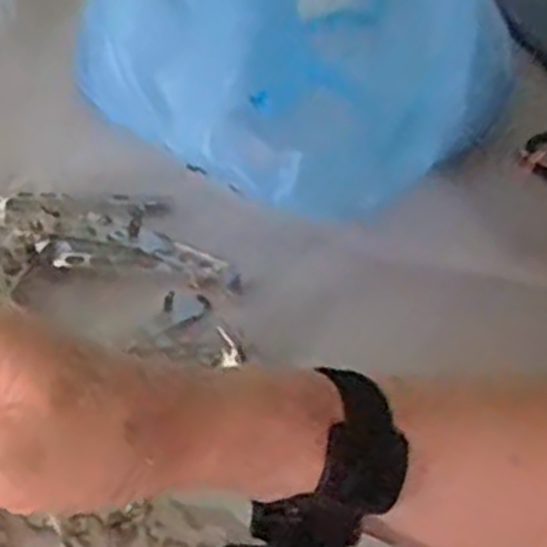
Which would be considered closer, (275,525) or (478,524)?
(275,525)

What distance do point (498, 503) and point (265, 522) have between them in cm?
11.8

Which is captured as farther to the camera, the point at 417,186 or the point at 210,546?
the point at 417,186

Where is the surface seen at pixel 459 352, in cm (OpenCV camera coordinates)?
(13.2, 5.6, 64.6)

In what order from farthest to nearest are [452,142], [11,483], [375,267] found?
1. [452,142]
2. [375,267]
3. [11,483]

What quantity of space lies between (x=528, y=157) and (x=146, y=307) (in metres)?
0.34

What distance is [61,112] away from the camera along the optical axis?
0.68m

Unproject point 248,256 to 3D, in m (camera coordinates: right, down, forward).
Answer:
(-0.019, -0.012, 0.633)

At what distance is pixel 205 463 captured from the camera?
307 millimetres

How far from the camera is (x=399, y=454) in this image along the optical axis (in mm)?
360

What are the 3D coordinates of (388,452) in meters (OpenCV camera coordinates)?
(0.045, 0.072, 0.359)

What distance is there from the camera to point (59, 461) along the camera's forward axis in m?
0.28

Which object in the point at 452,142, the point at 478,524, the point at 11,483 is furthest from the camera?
the point at 452,142

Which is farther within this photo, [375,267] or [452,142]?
[452,142]

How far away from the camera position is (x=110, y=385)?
0.971ft

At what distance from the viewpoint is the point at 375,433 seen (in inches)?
14.16

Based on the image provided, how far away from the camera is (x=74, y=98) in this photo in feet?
2.22

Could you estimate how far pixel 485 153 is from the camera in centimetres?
69.1

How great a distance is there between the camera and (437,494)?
424mm

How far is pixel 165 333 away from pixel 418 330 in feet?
0.65

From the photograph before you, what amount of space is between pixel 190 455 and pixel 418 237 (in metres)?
0.35

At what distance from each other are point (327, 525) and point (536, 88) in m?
0.48
